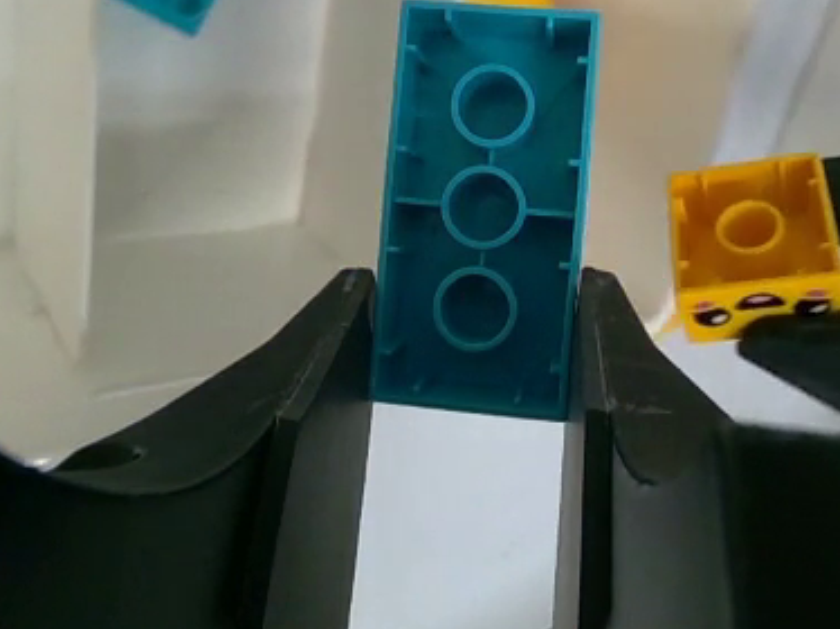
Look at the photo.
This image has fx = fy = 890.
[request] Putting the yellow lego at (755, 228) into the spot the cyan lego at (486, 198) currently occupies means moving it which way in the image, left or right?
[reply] left
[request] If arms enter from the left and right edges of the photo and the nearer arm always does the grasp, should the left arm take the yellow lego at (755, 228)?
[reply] no
